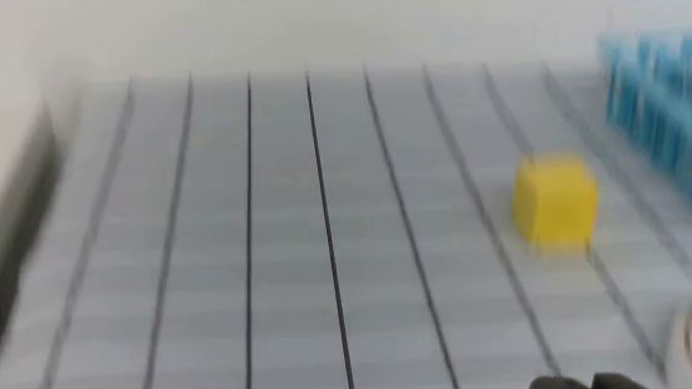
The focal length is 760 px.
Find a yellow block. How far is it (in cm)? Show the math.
Location: (554, 195)
Endpoints: (555, 156), (555, 252)
Apparent size = 252 - 156 = 96 px
Real size ≈ 6.1 cm
Depth = focal length × real size / apparent size = 760 × 6.1 / 96 = 48.3 cm
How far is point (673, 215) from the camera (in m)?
0.507
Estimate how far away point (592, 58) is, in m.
0.711
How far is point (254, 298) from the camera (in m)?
0.448
